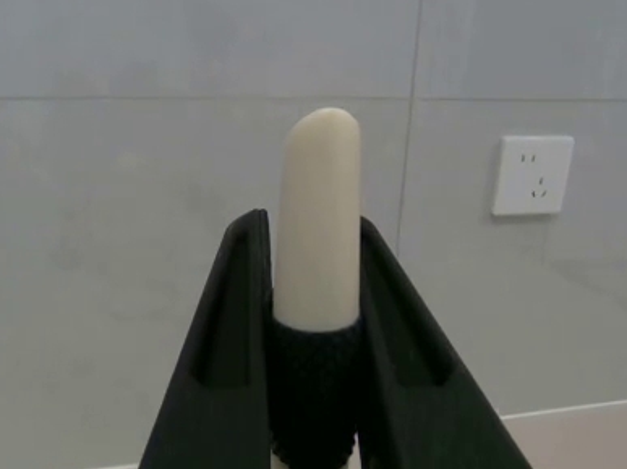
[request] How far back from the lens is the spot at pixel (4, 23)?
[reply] 0.390 m
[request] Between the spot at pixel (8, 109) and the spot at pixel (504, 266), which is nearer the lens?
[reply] the spot at pixel (8, 109)
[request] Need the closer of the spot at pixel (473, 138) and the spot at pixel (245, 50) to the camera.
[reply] the spot at pixel (245, 50)
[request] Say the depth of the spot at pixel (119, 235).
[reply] 0.466 m
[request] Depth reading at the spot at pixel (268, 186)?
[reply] 0.495 m
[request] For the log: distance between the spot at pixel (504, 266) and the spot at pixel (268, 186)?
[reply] 0.297 m
